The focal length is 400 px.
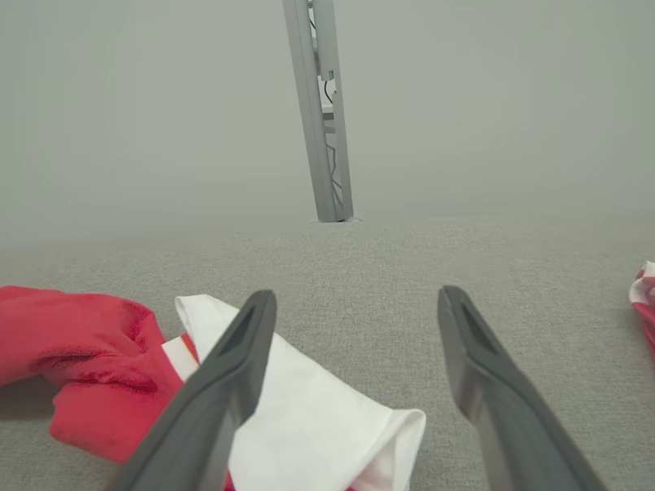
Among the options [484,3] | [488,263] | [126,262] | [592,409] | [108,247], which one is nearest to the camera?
[592,409]

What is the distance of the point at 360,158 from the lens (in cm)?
72.3

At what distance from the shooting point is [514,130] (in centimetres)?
65.1

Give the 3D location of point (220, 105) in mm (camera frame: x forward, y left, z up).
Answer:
(710, 183, 239)

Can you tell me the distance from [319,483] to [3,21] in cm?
89.2

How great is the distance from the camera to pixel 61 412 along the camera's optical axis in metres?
0.179

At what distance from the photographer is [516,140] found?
0.657 metres

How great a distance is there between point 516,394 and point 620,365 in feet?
0.710

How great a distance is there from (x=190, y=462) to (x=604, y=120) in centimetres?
75.8

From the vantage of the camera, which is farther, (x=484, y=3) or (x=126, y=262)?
(x=484, y=3)

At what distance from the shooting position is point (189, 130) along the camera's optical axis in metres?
0.738

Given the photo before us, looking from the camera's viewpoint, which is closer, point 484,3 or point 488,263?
point 488,263

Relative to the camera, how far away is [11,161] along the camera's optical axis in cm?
81.5

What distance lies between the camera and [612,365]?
227 mm

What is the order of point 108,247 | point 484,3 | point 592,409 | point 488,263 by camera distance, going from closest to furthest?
1. point 592,409
2. point 488,263
3. point 108,247
4. point 484,3

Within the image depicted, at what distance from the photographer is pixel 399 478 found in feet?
0.490

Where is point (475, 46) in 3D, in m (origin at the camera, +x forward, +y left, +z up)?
(0.607, -0.224, 0.302)

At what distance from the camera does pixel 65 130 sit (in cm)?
76.9

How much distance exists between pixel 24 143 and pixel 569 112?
0.976m

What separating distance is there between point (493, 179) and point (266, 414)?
63.9cm

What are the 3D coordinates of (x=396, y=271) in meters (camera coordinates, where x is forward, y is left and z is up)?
(0.344, -0.059, -0.022)

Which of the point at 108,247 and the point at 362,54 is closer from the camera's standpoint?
the point at 108,247

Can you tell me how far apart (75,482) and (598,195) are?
786 millimetres
